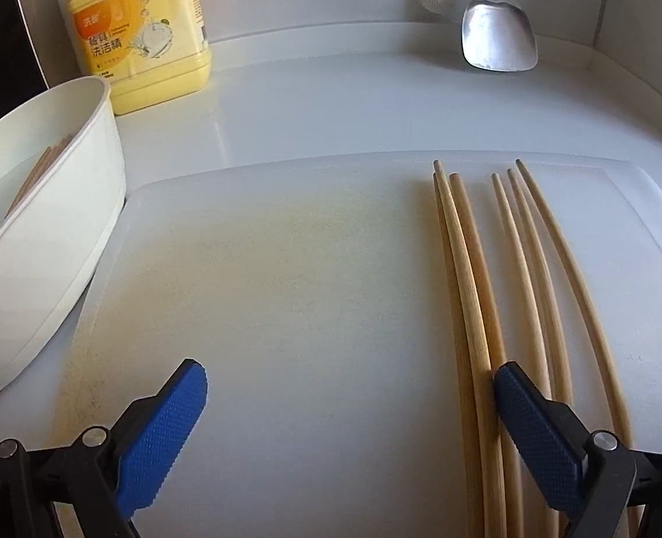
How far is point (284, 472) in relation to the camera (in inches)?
4.22

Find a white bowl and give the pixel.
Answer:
(29, 282)

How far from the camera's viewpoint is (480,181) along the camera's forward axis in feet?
0.623

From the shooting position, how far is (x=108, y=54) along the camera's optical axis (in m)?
0.267

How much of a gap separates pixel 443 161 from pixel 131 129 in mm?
296

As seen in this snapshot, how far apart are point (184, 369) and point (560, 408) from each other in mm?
108

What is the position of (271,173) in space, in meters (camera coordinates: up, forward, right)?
(0.057, 0.209, -0.036)

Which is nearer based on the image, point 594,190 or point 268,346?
point 268,346

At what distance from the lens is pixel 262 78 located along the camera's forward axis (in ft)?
1.113

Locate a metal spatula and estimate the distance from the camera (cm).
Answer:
(499, 31), 29.1 cm

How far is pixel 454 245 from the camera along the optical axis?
0.157 m

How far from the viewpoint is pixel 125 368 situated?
13.5 centimetres

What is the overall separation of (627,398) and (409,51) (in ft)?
1.390

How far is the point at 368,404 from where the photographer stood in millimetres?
121

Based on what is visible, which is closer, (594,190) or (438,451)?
(438,451)

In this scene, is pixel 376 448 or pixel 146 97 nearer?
pixel 376 448

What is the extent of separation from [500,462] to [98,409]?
0.159 metres

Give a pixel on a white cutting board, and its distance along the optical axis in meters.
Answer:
(292, 282), 0.157 meters

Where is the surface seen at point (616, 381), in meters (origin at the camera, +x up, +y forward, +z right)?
(-0.047, 0.107, 0.116)

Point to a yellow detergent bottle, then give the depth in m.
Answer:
(140, 19), 0.250 m

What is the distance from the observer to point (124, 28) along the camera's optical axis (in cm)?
25.1
